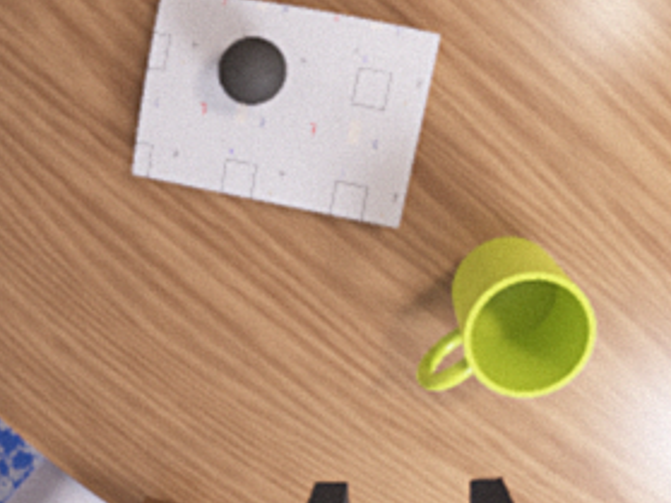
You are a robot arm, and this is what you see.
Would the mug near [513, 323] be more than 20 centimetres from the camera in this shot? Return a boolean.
True
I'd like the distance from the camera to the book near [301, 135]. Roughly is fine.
The book near [301, 135] is at a depth of 37 centimetres.
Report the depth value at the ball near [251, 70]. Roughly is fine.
The distance between the lens and the ball near [251, 70] is 32 centimetres.
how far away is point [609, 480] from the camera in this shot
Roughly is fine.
Relative to the camera, point [609, 480] sits at a depth of 43 centimetres.
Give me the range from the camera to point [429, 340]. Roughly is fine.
In this image, the depth of point [429, 340] is roughly 41 centimetres.
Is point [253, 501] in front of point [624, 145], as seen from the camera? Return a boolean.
False
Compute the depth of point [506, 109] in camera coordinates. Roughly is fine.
Point [506, 109] is at a depth of 37 centimetres.
